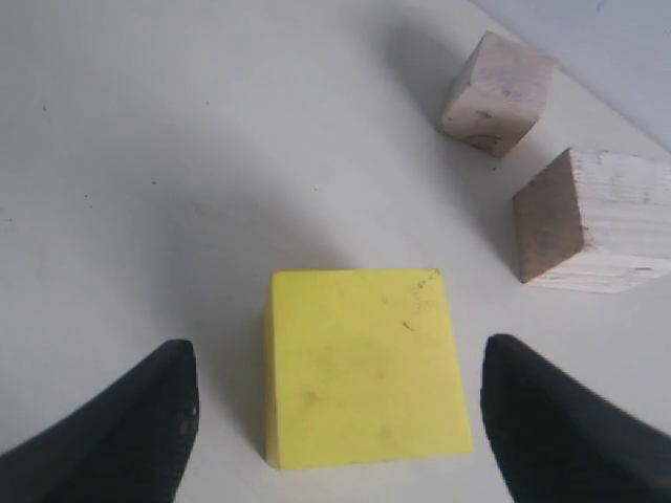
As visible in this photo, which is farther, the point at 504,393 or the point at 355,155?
the point at 355,155

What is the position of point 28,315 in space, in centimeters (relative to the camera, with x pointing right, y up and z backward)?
(-11.9, -3.3, -20.4)

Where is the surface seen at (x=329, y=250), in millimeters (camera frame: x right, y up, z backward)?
(-2, -9, -240)

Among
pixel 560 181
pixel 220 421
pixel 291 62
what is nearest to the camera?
pixel 220 421

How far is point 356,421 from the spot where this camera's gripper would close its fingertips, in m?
0.04

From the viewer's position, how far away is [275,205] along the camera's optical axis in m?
0.24

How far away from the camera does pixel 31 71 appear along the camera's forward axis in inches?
9.74

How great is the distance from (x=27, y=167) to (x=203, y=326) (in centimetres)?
10.5

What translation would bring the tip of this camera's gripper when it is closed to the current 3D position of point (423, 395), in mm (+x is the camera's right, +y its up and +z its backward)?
(26, -17, -41)

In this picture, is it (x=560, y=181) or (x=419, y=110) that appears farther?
(x=419, y=110)

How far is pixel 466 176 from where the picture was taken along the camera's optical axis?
10.64 inches

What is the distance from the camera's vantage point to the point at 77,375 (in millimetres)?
199

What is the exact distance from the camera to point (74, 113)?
0.24 metres

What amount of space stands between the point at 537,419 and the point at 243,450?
0.14 metres

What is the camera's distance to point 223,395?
0.21 meters

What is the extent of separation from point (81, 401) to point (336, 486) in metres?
0.10

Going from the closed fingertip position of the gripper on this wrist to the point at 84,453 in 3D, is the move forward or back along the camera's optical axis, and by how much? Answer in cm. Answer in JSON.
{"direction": "back", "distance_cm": 4.9}

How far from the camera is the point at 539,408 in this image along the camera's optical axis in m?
0.09

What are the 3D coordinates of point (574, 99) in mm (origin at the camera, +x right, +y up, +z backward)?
(141, 78, -306)

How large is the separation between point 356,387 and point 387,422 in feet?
0.04

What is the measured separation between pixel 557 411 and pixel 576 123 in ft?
0.83

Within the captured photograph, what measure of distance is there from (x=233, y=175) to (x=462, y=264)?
0.387 ft

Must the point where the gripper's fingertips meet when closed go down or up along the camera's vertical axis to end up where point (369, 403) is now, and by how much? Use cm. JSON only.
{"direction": "down", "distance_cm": 1.9}

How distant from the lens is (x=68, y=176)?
0.753ft

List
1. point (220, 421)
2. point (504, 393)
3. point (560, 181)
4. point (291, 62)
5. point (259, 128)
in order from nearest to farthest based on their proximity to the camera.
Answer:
point (504, 393) < point (220, 421) < point (560, 181) < point (259, 128) < point (291, 62)

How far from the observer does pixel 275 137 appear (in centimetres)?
25.9
